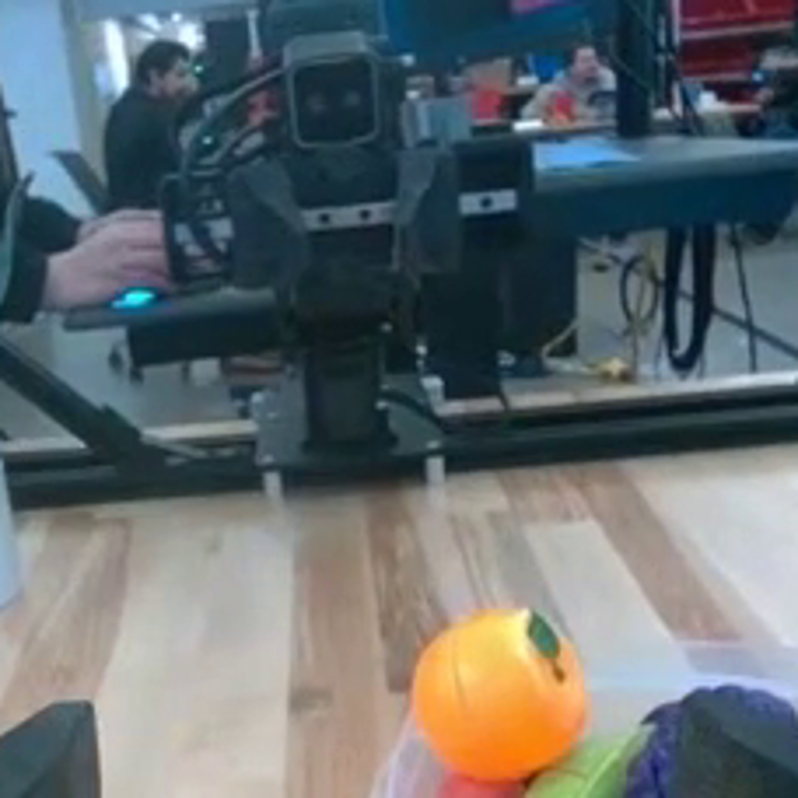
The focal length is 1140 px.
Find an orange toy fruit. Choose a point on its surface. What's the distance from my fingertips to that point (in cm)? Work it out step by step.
Where the fingertips would meet: pixel (393, 742), depth: about 10.9 cm
Orange toy fruit: pixel (498, 694), depth: about 34.3 cm
Ahead = object depth - fingertip depth = 34.3 - 10.9 = 23.4 cm
Right of the fingertips: about 5.4 cm
Down from the fingertips: about 2.6 cm
Straight-line distance = sqrt(ahead^2 + right^2 + down^2) = sqrt(23.4^2 + 5.4^2 + 2.6^2) = 24.2 cm
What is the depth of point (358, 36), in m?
0.566
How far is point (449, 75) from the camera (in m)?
1.193
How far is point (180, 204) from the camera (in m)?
0.587
